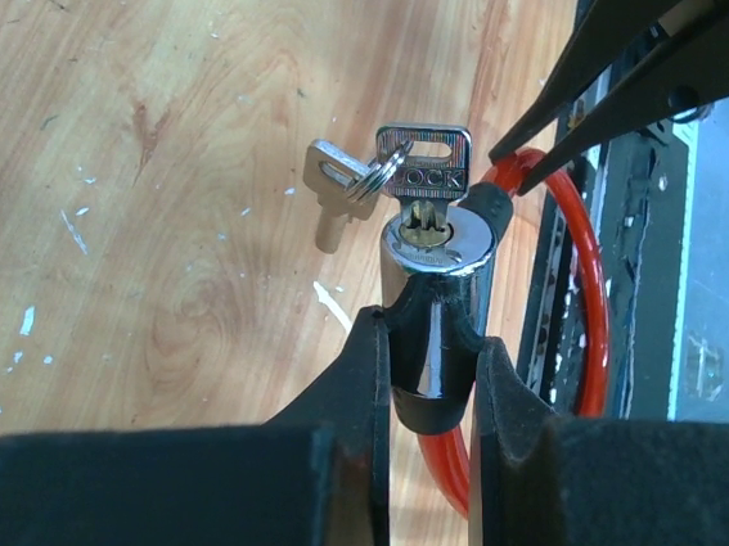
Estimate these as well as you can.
Input: is the spot at pixel (99, 373) more distant from the lens than the spot at pixel (453, 369)
Output: yes
Input: Say whether the spot at pixel (68, 375) is located less than 8.7 centimeters from the camera that shot this.
Output: no
Input: Relative to the spot at pixel (138, 249), how far back does the spot at pixel (406, 21) sit?
Output: approximately 8 centimeters
Input: What's the camera's distance to the spot at pixel (539, 145)?
Output: approximately 32 centimeters
Input: What's the distance from my viewpoint to the spot at pixel (16, 368)?
Output: approximately 18 centimeters
Input: I'd like to know the distance between the spot at pixel (138, 249) and the spot at pixel (539, 145).
Output: approximately 23 centimeters
Input: what's the real distance the spot at pixel (453, 369) to the spot at pixel (406, 21)
Output: approximately 22 centimeters
